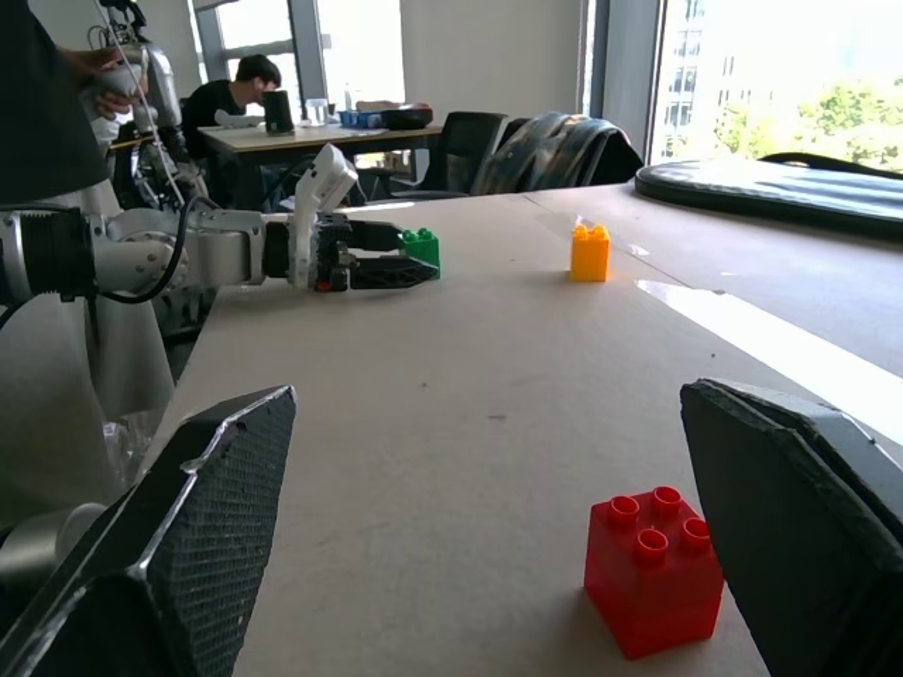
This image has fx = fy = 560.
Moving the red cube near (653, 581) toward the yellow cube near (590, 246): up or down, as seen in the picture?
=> up
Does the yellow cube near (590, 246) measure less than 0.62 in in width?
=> no
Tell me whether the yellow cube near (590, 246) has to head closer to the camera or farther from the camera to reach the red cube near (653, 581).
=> closer
